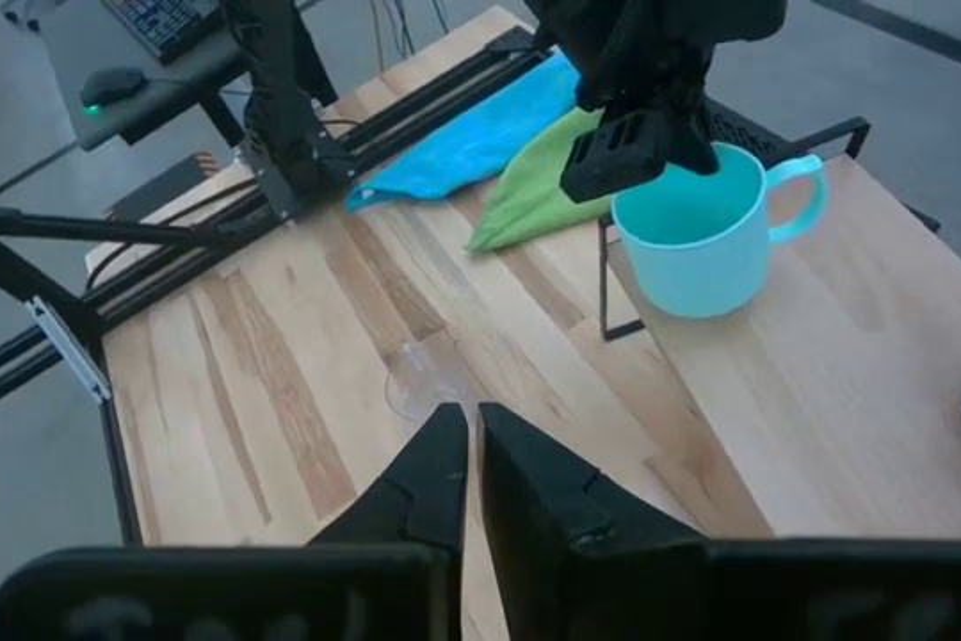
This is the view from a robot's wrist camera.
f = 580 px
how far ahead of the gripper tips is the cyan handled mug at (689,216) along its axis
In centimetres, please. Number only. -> 30.4
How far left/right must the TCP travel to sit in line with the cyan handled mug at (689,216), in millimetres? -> right: 180
